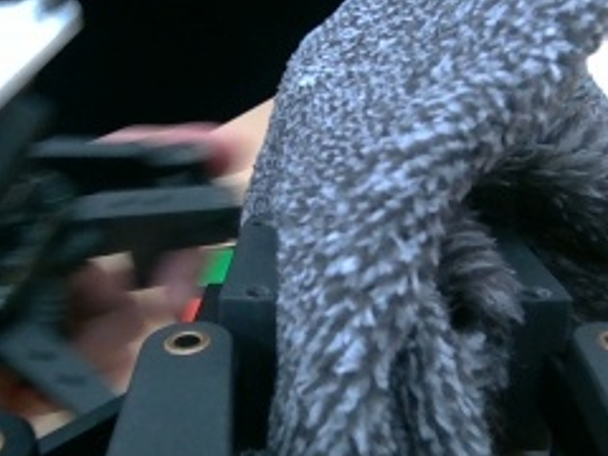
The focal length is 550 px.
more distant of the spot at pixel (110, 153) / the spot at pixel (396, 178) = spot at pixel (110, 153)
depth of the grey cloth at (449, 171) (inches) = 2.7
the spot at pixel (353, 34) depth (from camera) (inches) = 3.8
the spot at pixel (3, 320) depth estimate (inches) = 5.6
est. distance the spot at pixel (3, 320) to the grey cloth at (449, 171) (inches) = 4.9
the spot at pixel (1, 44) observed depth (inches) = 4.9
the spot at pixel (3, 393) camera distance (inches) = 5.7
